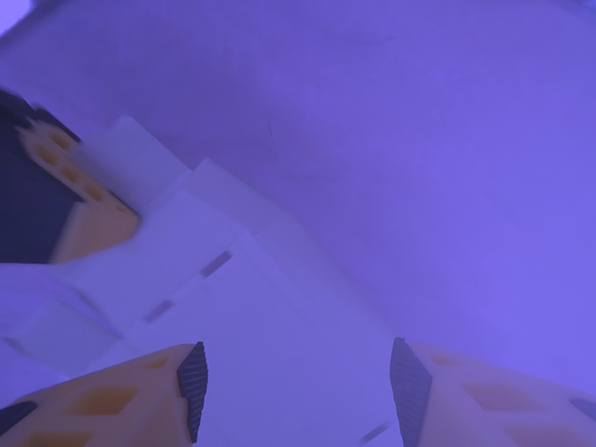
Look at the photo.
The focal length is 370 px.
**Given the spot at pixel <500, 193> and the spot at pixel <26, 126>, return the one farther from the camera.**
The spot at pixel <500, 193>.

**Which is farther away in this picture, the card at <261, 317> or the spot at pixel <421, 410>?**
The card at <261, 317>.

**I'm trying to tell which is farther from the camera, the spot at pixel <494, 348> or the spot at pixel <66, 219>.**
The spot at pixel <494, 348>.

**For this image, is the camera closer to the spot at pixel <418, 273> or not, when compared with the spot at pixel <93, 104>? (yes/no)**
Yes.

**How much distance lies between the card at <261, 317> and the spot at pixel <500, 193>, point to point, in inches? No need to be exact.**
8in.

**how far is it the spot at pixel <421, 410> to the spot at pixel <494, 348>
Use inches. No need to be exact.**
9in.

